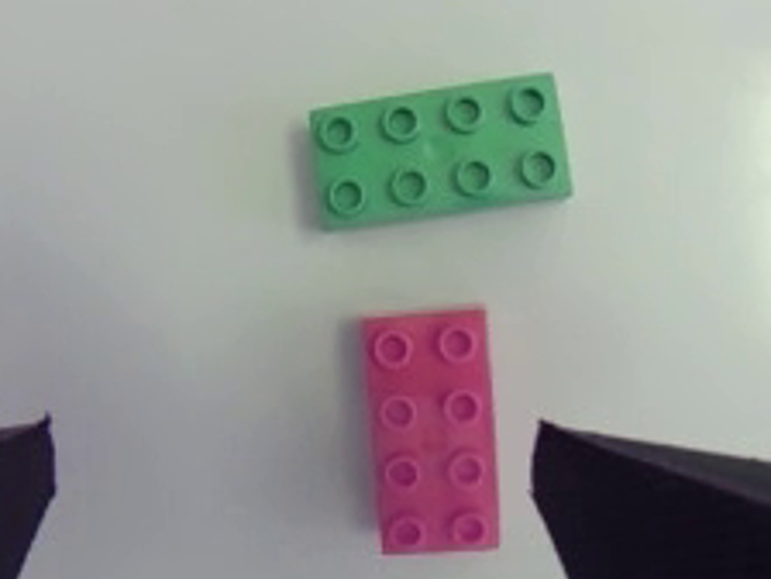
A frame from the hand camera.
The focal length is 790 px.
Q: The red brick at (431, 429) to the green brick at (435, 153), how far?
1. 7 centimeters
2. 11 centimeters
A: 1.
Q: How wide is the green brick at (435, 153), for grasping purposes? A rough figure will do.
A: 3 centimeters.
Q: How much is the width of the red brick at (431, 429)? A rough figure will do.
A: 3 centimeters.
